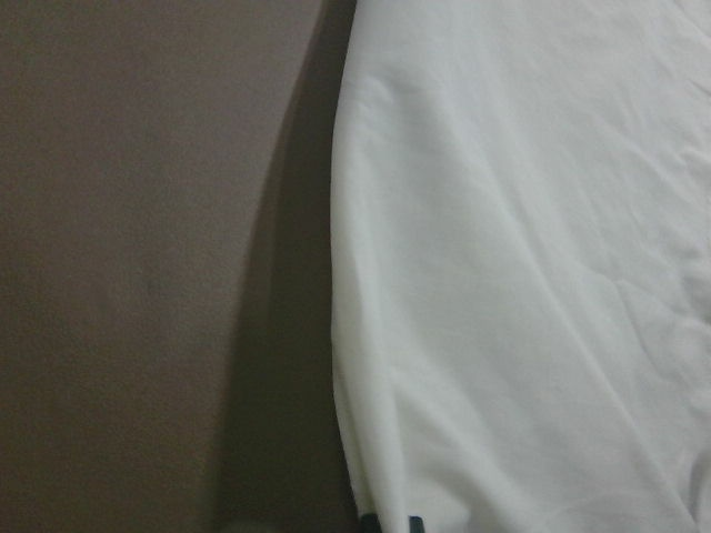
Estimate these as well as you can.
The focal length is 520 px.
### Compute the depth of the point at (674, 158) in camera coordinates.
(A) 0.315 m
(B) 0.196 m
(A)

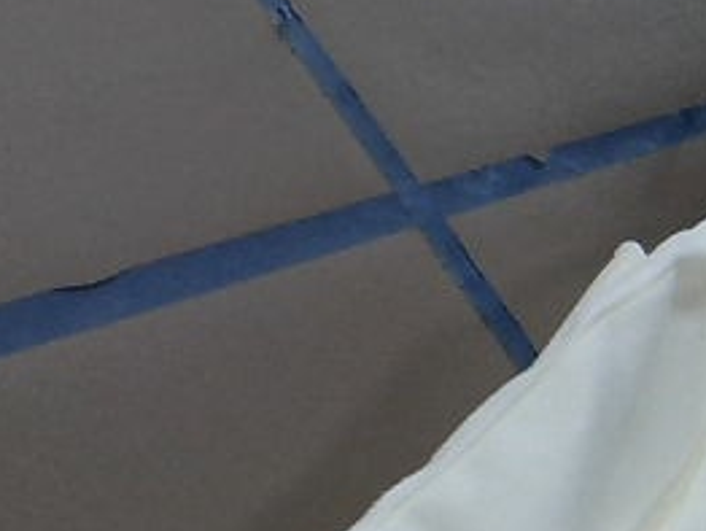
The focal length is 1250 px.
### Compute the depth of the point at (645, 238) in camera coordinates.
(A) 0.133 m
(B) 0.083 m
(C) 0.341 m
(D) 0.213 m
(C)

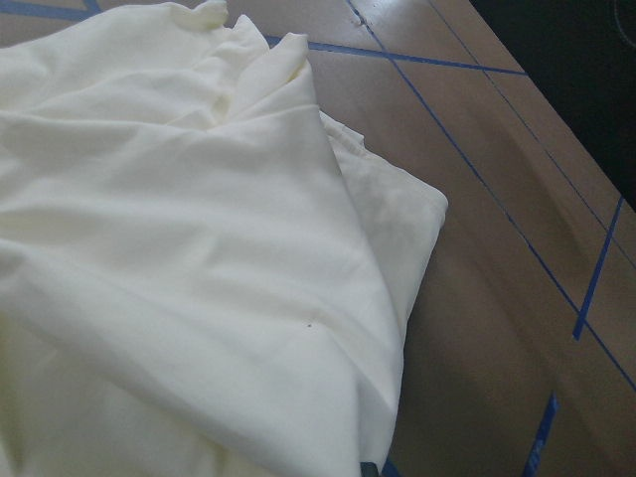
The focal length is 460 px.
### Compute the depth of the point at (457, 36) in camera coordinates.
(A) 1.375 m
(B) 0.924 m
(B)

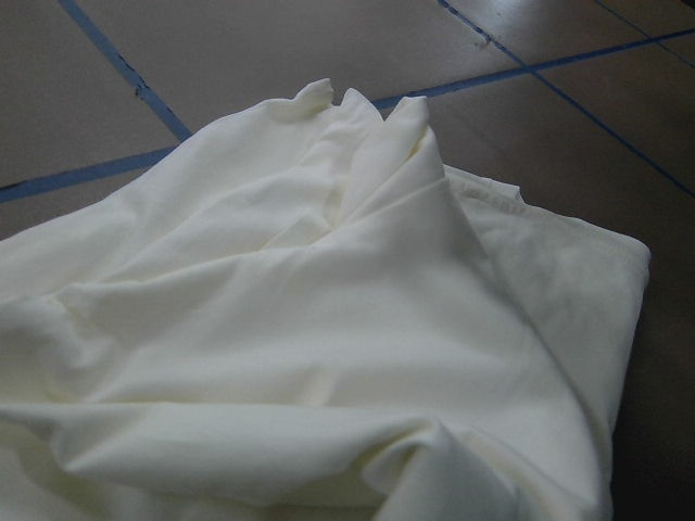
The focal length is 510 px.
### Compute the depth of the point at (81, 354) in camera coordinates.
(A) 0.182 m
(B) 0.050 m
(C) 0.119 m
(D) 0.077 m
(A)

